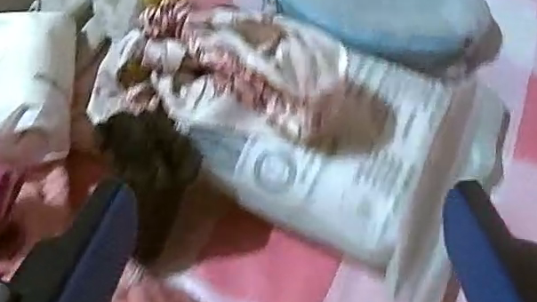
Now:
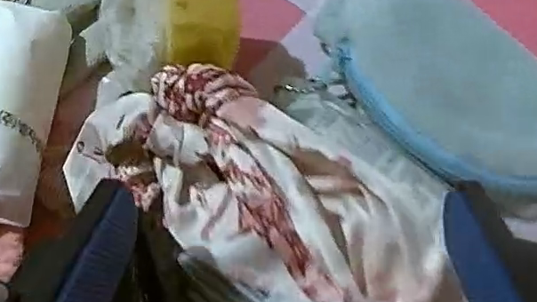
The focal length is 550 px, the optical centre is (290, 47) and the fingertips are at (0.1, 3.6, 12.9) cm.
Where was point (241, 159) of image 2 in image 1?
[207, 44]
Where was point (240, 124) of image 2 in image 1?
[201, 22]
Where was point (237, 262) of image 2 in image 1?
[220, 117]
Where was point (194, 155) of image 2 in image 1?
[176, 60]
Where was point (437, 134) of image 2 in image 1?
[355, 23]
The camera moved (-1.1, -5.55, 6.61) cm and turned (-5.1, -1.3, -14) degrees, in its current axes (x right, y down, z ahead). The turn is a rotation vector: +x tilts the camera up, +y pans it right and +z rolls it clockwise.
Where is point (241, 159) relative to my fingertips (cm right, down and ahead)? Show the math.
In image 1: (207, 44)
Lens distortion: small
Corrected for the turn = (207, 44) rotated by (5.1, 1.3, 14) degrees = (228, -23)
Disparity in y = -23 - 159 = -182 px
Pixels from centre = -23 - 47 = -70 px
Depth = (focal length · move down - pixels from centre · move ahead) / disparity = (550 · (-5.55) - (-70) · 6.61) / (-182) = (-3052.5 - (-462.7)) / (-182) = -2589.8 / (-182) = 14.2 cm
Right of the camera = (x - centre x) · depth / focal length = (241 - 290) · 14.2 / 550 = -1.3 cm
Down from the camera = (y - centre y) · depth / focal length = (159 - 47) · 14.2 / 550 = 2.9 cm
From the fingertips = (right, down, depth) - fingertips = (-1.3, 2.9, 14.2) - (0.1, 3.6, 12.9) = (-1.4, -0.7, 1.3) cm
If I closed now, would that point be between the fingertips? maybe
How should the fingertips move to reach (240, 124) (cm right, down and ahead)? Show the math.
In image 1: (201, 22)
Lens distortion: small
Corrected for the turn = (201, 22) rotated by (5.1, 1.3, 14) degrees = (228, -46)
Disparity in y = -46 - 124 = -170 px
Pixels from centre = -46 - 47 = -93 px
Depth = (focal length · move down - pixels from centre · move ahead) / disparity = (550 · (-5.55) - (-93) · 6.61) / (-170) = (-3052.5 - (-614.73)) / (-170) = -2437.77 / (-170) = 14.3 cm
Right of the camera = (x - centre x) · depth / focal length = (240 - 290) · 14.3 / 550 = -1.3 cm
Down from the camera = (y - centre y) · depth / focal length = (124 - 47) · 14.3 / 550 = 2.0 cm
From the fingertips = (right, down, depth) - fingertips = (-1.3, 2.0, 14.3) - (0.1, 3.6, 12.9) = (-1.4, -1.6, 1.4) cm
If I closed now, would that point be between the fingertips? no
